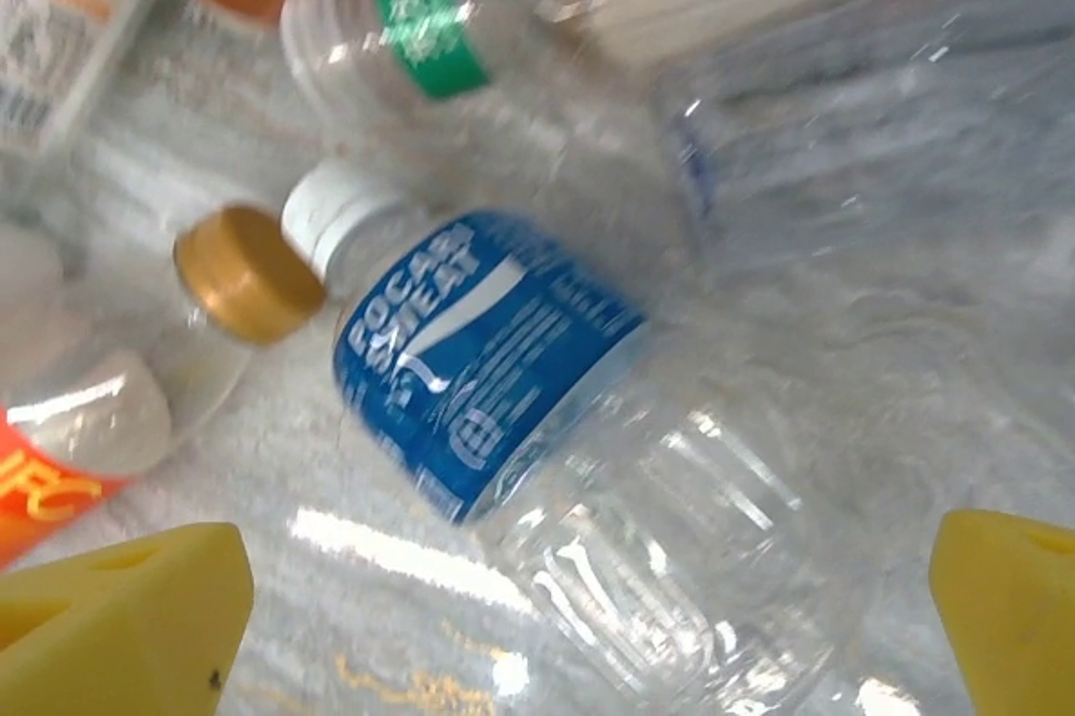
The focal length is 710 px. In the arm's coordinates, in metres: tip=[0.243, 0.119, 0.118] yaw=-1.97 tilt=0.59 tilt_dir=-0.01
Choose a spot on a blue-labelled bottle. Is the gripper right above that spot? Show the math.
Blue-labelled bottle: at (481, 361)
Where the gripper would land: (684, 446)
Error right in the image: about -0.034 m
Error up in the image: about 0.025 m
Image right, in the arm's axes = (cos(yaw), sin(yaw)) = (cos(-1.97), sin(-1.97)) = (-0.389, -0.921)
Image up, in the arm's axes = (-sin(yaw), cos(yaw)) = (0.921, -0.389)
Move = error right * image right + error up * image up = -0.034 * (-0.389, -0.921) + 0.025 * (0.921, -0.389) = (0.036, 0.022) m
Goal = tip + move = (0.243, 0.119) + (0.036, 0.022) = (0.279, 0.141) m
Distance to move = sqrt(0.036^2 + 0.022^2) = 0.042 m
Lined up (within 0.02 m)? 0.042 >= 0.02, so no
